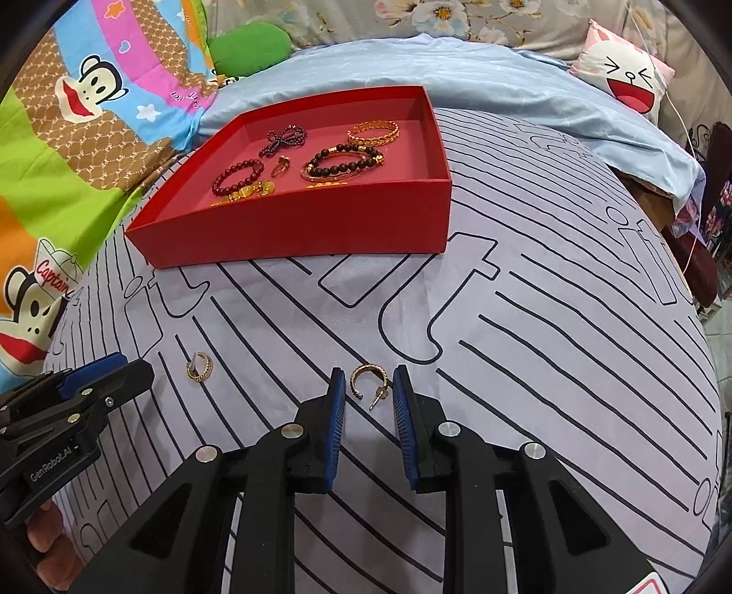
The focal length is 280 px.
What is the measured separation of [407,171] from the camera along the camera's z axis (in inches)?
8.58

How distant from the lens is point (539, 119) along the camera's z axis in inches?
13.29

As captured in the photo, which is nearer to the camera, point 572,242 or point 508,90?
point 572,242

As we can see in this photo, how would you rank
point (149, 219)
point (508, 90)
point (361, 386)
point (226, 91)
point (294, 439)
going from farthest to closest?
point (226, 91) → point (508, 90) → point (149, 219) → point (361, 386) → point (294, 439)

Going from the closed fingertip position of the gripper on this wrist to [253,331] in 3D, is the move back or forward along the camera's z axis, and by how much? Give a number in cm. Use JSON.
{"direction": "forward", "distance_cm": 2.3}

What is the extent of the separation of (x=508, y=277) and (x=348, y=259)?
96 mm

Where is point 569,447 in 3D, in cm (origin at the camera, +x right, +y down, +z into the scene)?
(9.3, 6.5, 9.4)

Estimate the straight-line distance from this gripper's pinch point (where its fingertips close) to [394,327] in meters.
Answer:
0.032

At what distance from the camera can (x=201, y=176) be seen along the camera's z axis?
242 millimetres

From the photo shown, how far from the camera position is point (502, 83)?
32.8 centimetres

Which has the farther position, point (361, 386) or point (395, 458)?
point (361, 386)

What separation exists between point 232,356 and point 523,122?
42.8 centimetres

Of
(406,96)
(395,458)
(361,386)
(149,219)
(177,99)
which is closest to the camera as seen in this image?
(395,458)

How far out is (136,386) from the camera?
0.114 m

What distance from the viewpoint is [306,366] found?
0.449 feet

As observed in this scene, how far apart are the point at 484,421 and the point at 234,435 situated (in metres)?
0.120

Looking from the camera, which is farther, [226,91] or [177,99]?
[226,91]

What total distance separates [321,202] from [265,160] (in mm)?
205

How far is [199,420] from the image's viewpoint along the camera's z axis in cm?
12.6

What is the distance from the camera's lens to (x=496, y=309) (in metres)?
0.139

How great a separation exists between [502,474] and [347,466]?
6.9 cm

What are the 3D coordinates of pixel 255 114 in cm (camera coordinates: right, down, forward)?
(-14.7, -25.4, 28.7)

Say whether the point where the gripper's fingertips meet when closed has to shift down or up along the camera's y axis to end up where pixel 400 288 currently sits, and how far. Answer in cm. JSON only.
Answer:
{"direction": "up", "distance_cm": 4.7}

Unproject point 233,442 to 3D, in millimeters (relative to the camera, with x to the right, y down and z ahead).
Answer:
(-67, 68, 118)

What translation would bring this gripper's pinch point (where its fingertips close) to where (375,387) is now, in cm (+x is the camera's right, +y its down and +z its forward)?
(0.2, 0.0, -0.3)

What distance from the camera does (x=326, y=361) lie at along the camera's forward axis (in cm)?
13.7

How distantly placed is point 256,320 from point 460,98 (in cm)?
45.2
